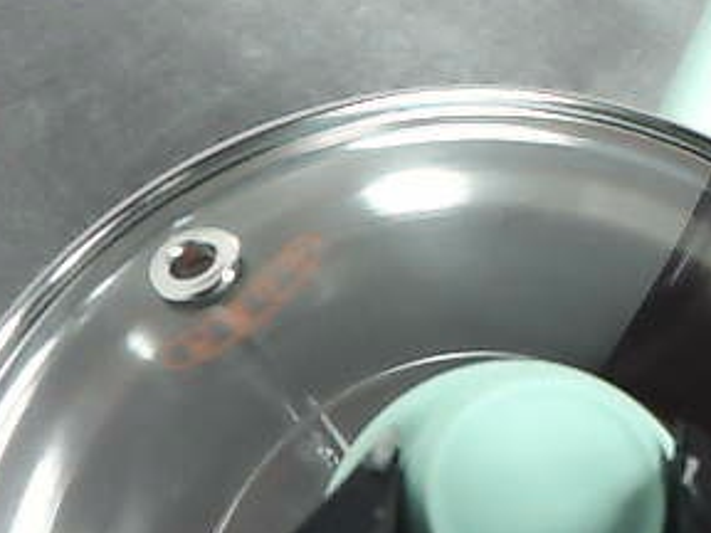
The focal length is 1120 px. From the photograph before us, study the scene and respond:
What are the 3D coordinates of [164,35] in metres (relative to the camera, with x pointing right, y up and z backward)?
(-0.062, 0.076, -0.379)

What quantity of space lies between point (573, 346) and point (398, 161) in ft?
0.14

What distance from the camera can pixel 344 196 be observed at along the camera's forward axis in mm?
185

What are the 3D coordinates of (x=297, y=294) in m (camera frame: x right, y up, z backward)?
(-0.009, -0.004, -0.183)

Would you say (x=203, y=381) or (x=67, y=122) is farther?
(x=67, y=122)

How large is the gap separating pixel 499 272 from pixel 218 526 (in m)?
0.06

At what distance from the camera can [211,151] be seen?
0.616 ft

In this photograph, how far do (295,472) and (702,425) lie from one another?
64 mm

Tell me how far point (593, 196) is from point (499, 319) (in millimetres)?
26

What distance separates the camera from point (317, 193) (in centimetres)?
18.6

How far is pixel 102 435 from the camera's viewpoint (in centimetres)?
17.6

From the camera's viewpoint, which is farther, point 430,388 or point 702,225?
point 702,225

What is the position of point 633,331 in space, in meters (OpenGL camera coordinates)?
(0.045, -0.011, -0.178)

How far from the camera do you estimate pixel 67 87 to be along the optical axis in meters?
0.37

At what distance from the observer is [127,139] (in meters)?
0.36

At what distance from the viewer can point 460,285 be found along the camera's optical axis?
18.3 cm

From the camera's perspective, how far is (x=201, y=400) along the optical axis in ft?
0.59

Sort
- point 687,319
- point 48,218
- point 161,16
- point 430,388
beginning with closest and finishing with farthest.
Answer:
point 430,388, point 687,319, point 48,218, point 161,16

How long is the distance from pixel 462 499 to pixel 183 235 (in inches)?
3.37

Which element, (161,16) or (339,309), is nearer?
(339,309)

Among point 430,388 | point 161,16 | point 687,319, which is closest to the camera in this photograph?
point 430,388

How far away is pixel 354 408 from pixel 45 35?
24.2 centimetres

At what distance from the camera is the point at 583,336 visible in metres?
0.18
